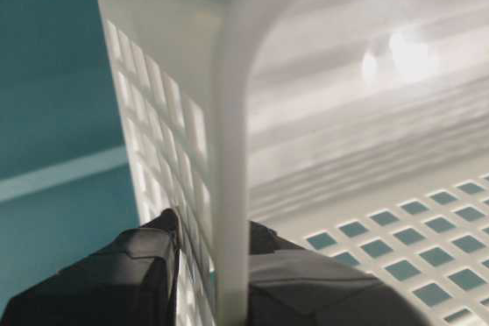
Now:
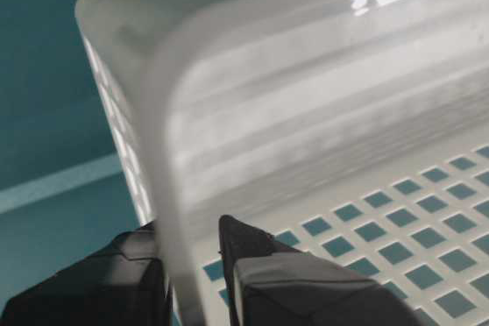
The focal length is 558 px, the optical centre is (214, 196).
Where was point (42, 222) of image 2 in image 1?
[40, 213]
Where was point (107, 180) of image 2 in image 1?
[107, 174]
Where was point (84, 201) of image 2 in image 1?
[82, 195]
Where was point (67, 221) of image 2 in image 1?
[65, 213]
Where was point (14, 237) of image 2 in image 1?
[12, 227]
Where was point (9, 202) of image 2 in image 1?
[8, 193]
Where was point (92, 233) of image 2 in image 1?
[88, 226]
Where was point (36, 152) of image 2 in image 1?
[37, 144]
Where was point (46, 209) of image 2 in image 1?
[44, 201]
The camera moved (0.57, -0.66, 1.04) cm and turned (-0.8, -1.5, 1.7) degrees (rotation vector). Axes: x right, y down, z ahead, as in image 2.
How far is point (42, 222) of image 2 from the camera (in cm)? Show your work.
Match in image 1: (40, 213)
Lens distortion: small
With the camera's turn undone = (40, 213) rotated by (0.8, 1.5, -1.7) degrees = (56, 210)
Shift in x = 56 − 42 = 14 px
Pixels from centre = 56 − 214 = -158 px
Depth = (focal length × move right − pixels from centre × move ahead) / shift = (558 × 0.57 − (-158) × 1.04) / 14 = (318.06 − (-164.32)) / 14 = 482.38 / 14 = 34.5 cm
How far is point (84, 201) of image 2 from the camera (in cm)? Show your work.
Match in image 1: (82, 195)
Lens distortion: small
With the camera's turn undone = (82, 195) rotated by (0.8, 1.5, -1.7) degrees = (97, 191)
Shift in x = 97 − 84 = 13 px
Pixels from centre = 97 − 214 = -117 px
Depth = (focal length × move right − pixels from centre × move ahead) / shift = (558 × 0.57 − (-117) × 1.04) / 13 = (318.06 − (-121.68)) / 13 = 439.74 / 13 = 33.8 cm
